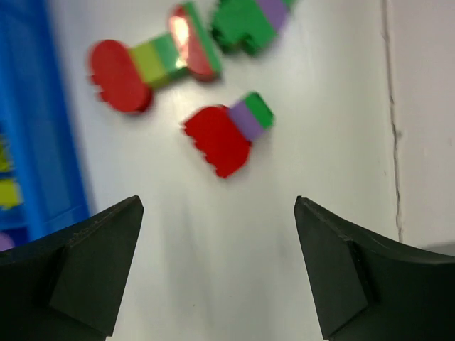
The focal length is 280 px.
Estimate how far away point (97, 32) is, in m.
0.26
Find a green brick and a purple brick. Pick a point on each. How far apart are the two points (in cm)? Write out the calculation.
Green brick: at (253, 99), depth ≈ 22.3 cm
Purple brick: at (240, 115), depth ≈ 22.3 cm
Offset across the image ≈ 1.6 cm
Depth offset = 22.3 − 22.3 = 0.0 cm
Total distance = √(offset across the image² + depth offset²) = √(1.6² + 0.0²) = 1.6 cm
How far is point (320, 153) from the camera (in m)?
0.29
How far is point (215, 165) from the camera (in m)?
0.25
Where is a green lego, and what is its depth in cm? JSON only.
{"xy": [240, 25], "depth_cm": 23.9}
